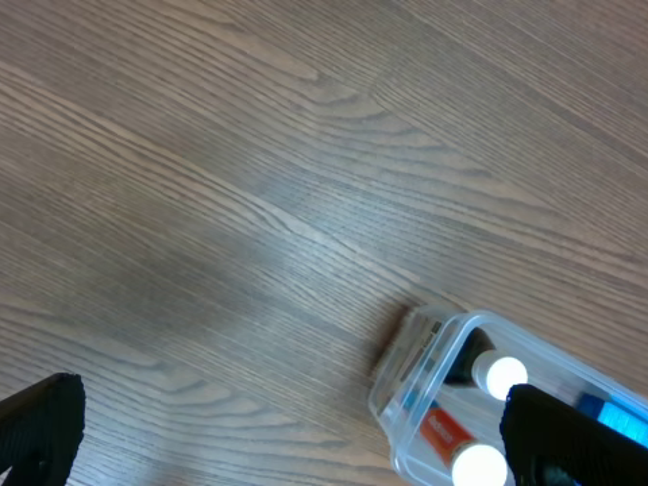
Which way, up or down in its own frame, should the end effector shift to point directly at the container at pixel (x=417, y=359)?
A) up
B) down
B
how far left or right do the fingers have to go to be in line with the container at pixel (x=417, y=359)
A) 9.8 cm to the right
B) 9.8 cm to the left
A
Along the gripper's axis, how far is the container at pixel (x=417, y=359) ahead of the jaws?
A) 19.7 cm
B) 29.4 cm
A
